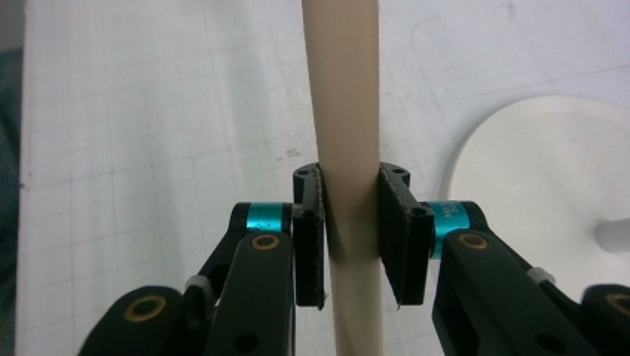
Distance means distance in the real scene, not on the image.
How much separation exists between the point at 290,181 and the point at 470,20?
0.209 m

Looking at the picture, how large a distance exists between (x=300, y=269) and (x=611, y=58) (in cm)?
33.8

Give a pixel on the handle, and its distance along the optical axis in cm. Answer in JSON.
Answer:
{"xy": [342, 111], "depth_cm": 7.9}

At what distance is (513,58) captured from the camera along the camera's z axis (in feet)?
0.849

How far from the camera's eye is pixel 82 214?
18.6 cm

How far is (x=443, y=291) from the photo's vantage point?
0.071 meters

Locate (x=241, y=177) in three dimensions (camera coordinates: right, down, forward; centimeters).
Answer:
(-4.6, 0.0, 20.3)

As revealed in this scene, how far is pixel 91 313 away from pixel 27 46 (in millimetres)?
188

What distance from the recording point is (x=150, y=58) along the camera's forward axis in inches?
8.92

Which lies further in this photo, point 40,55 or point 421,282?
point 40,55

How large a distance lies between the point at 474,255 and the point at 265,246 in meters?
0.042

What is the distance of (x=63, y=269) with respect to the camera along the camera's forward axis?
0.175m

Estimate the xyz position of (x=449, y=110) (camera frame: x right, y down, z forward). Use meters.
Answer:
(0.098, -0.049, 0.235)

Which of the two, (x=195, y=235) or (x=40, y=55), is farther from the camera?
(x=40, y=55)

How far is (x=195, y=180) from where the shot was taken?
0.199 m

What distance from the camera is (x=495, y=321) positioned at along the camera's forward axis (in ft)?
0.158

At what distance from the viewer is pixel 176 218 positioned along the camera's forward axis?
0.190 m

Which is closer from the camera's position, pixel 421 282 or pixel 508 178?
pixel 421 282
